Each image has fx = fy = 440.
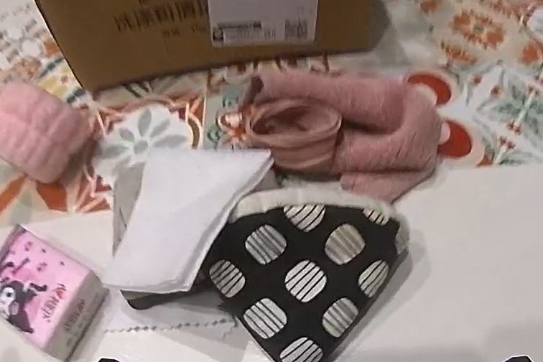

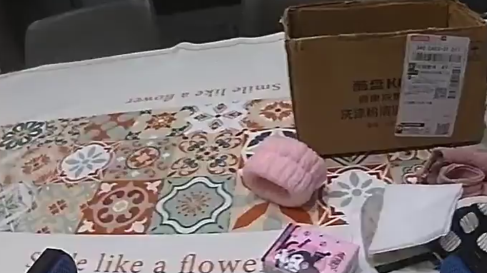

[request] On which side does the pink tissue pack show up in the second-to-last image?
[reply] Left
